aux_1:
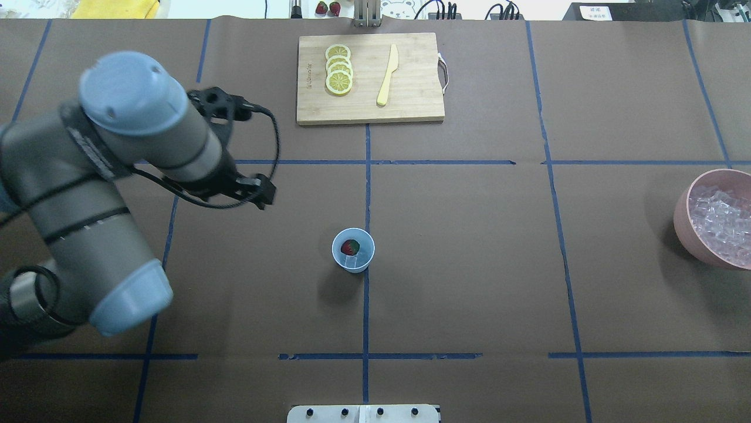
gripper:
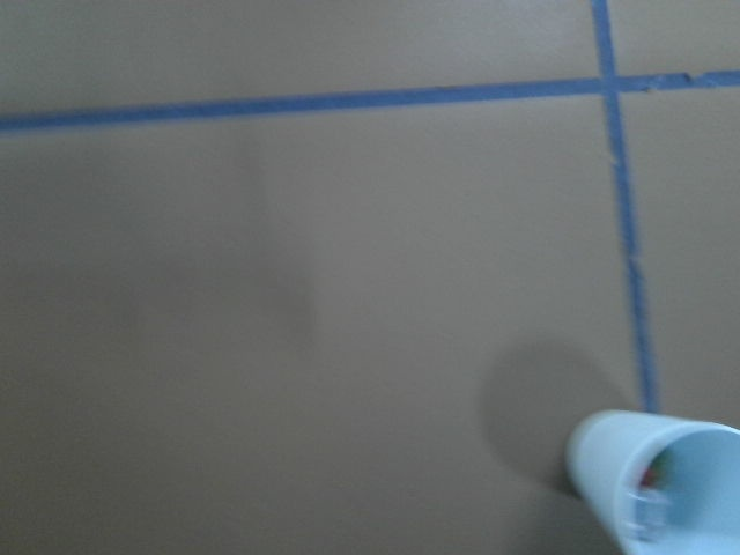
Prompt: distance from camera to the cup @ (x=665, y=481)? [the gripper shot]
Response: 297 millimetres

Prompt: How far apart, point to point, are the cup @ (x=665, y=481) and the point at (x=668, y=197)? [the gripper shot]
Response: 163 millimetres

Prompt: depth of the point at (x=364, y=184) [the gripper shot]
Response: 314 millimetres

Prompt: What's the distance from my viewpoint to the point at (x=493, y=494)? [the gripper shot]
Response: 307 millimetres

